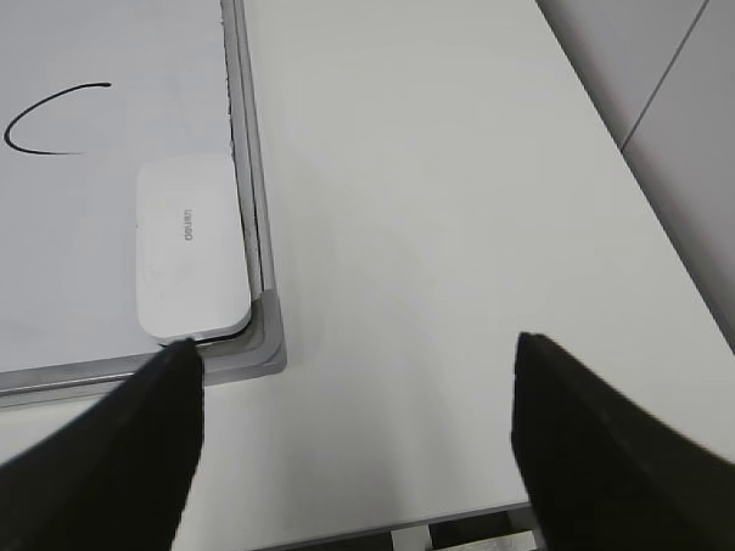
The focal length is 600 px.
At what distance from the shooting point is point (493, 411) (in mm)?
331

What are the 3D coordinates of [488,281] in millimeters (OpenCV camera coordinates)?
(76, 4, 378)

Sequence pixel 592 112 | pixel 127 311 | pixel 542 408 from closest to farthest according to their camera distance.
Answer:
pixel 542 408 < pixel 127 311 < pixel 592 112

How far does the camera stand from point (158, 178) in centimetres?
37.6

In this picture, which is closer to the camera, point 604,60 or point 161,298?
point 161,298

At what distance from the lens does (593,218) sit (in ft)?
1.344

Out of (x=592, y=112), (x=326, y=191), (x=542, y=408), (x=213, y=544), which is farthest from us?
(x=592, y=112)

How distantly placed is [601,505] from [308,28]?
495mm

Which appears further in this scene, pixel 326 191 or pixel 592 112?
pixel 592 112

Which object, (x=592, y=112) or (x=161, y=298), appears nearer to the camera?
(x=161, y=298)

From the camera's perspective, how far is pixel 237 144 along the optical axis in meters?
0.417

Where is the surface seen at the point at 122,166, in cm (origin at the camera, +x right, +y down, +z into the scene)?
(-16.7, -7.5, 40.6)

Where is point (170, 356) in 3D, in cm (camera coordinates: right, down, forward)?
(-3.5, 1.4, 10.6)

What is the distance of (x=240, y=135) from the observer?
0.423 meters

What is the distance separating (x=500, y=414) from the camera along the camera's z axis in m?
0.330

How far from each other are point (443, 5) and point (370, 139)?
186 millimetres

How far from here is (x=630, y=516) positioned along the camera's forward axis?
7.9 cm

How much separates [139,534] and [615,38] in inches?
18.82

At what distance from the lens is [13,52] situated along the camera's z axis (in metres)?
0.465

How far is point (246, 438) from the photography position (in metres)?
0.317

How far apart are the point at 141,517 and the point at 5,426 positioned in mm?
276

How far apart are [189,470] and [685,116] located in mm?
390

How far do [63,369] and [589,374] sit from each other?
0.978 ft
